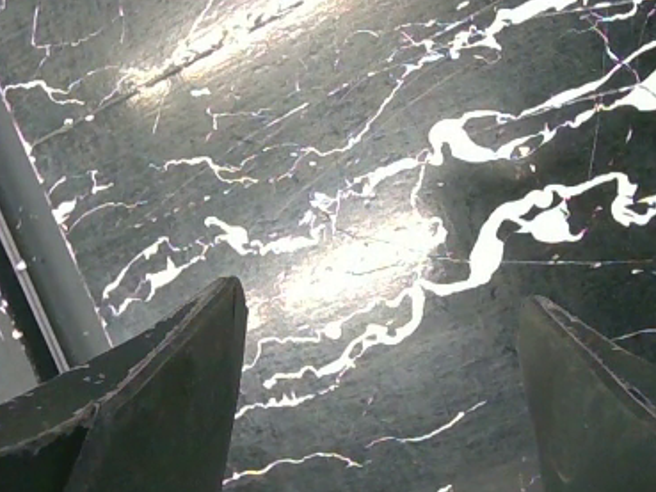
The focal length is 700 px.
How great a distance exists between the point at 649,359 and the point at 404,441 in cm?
10.3

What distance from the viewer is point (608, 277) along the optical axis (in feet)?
0.836

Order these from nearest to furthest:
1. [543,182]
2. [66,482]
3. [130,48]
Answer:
1. [66,482]
2. [543,182]
3. [130,48]

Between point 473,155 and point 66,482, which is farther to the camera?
point 473,155

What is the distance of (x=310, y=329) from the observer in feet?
0.965

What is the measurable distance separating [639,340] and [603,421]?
0.183 meters

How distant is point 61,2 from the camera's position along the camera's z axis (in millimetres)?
310

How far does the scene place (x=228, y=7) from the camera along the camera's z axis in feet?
0.941

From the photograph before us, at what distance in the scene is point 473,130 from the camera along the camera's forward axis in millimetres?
263

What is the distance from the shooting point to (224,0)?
0.941 ft

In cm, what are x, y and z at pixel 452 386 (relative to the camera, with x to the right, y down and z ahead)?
(5.0, 5.6, 27.9)

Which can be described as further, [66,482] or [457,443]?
[457,443]

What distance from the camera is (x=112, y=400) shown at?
3.52 inches

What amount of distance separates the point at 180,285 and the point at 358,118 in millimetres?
107

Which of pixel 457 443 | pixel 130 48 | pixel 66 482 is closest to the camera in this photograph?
pixel 66 482

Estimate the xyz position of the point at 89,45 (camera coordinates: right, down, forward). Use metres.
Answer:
(-0.103, -0.088, 0.309)

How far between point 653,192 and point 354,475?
166mm

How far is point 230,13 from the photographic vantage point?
287 millimetres

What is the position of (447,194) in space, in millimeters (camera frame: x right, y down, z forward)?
(47, -20, 269)

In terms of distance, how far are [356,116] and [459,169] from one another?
46mm

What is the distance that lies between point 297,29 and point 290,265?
3.79 inches

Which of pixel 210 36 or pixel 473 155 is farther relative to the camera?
pixel 210 36

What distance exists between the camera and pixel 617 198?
250 millimetres
